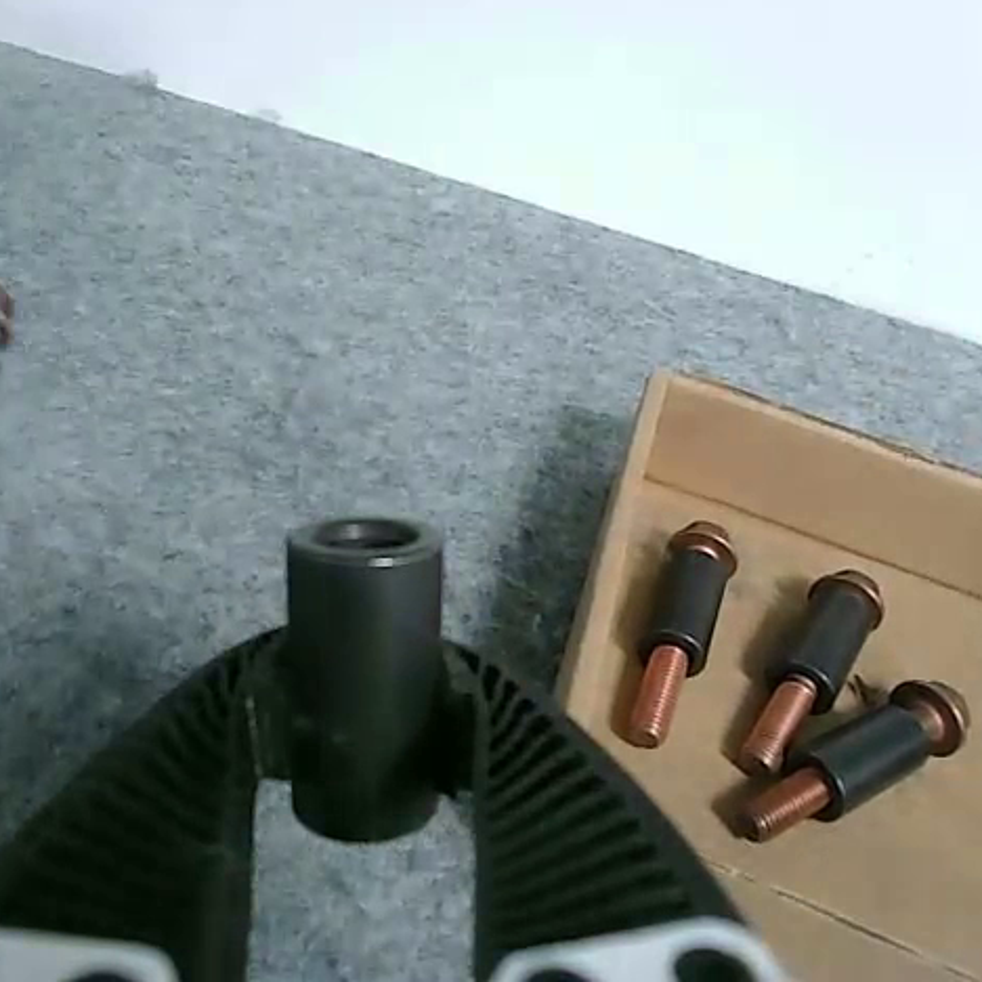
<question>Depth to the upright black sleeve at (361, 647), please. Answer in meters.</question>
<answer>Estimated at 0.112 meters.</answer>
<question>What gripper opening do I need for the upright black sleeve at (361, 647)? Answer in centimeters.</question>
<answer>Around 2.1 centimeters across.</answer>
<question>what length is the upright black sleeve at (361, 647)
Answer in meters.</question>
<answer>close to 0.040 meters</answer>
